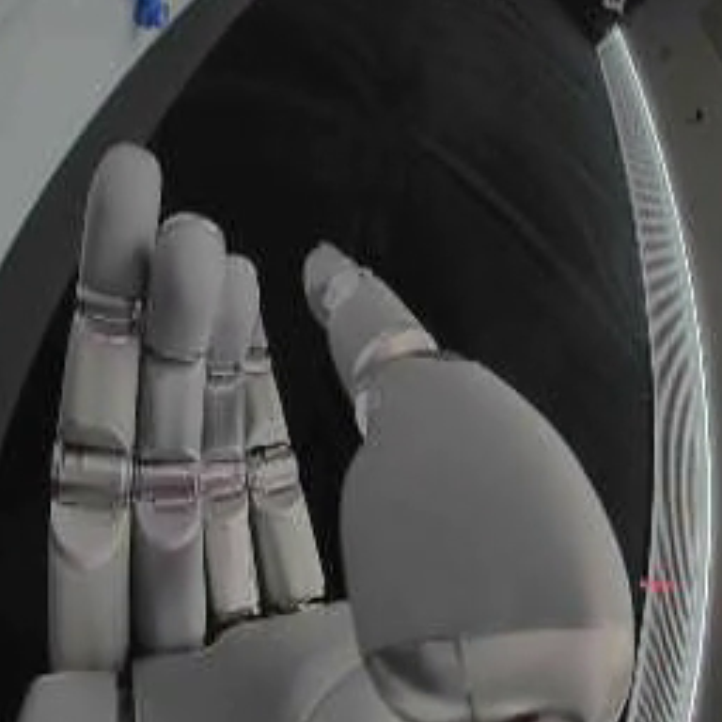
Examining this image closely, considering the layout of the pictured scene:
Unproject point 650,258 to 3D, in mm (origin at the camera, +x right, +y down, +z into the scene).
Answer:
(1472, -432, 1625)

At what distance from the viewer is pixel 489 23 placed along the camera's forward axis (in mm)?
1441

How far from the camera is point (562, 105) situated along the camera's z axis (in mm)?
1625

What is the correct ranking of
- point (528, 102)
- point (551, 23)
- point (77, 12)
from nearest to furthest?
point (77, 12) < point (528, 102) < point (551, 23)

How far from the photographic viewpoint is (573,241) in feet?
4.356

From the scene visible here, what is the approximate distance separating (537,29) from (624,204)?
0.909m

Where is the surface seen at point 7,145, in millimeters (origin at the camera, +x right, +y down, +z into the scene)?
(-186, -98, 137)

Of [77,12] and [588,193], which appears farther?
[588,193]

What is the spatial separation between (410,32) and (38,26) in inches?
50.84

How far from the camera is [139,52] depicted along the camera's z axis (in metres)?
0.240

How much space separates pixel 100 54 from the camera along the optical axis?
19.0 cm

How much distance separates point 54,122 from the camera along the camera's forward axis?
176 mm

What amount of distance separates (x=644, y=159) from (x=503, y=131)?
1.275 meters

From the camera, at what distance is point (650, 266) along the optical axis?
161.4 cm

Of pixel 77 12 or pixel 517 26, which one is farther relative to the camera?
pixel 517 26

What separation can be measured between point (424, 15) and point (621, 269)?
120.3cm

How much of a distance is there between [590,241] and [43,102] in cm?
170.9

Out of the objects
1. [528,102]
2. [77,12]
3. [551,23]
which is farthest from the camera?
[551,23]

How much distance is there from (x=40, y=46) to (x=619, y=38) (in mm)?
3435

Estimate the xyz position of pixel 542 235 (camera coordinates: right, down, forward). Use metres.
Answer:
(0.622, -0.344, 1.210)

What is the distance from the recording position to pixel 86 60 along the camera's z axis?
0.178m

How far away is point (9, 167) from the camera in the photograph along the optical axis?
14.7 centimetres
